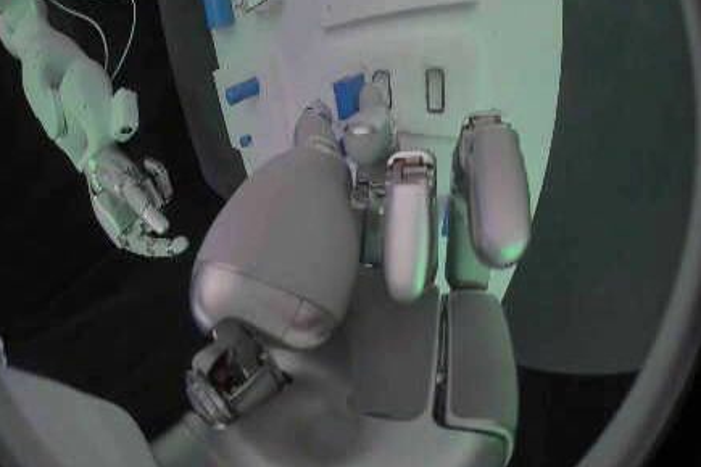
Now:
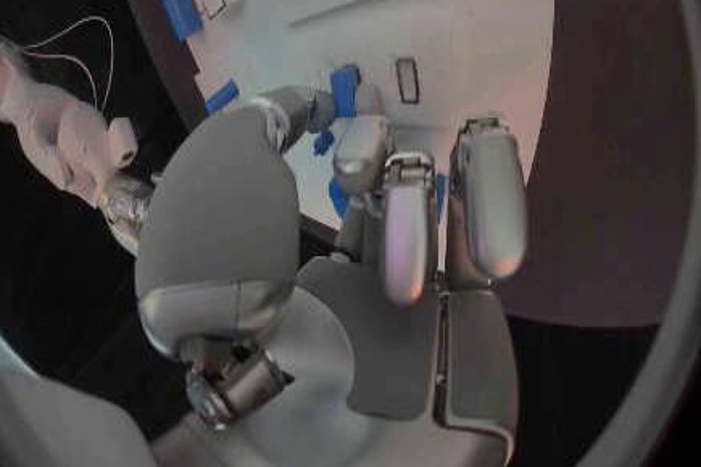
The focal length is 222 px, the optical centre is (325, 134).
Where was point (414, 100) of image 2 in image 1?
[439, 109]
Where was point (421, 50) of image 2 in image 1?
[449, 63]
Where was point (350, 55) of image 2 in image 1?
[382, 62]
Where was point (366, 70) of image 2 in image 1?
[395, 77]
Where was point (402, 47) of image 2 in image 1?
[432, 58]
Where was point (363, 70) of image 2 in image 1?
[393, 76]
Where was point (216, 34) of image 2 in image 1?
[247, 29]
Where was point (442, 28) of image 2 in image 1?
[469, 45]
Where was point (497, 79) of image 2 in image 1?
[513, 97]
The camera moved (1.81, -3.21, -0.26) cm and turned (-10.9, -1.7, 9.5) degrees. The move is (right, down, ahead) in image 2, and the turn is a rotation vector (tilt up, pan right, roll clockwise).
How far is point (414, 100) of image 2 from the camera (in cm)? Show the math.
In image 1: (439, 109)
Lens distortion: too large to triangulate
Depth ≈ 12.3 cm
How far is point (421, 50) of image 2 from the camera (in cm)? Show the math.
In image 1: (449, 63)
Lens distortion: too large to triangulate
Depth ≈ 10.9 cm
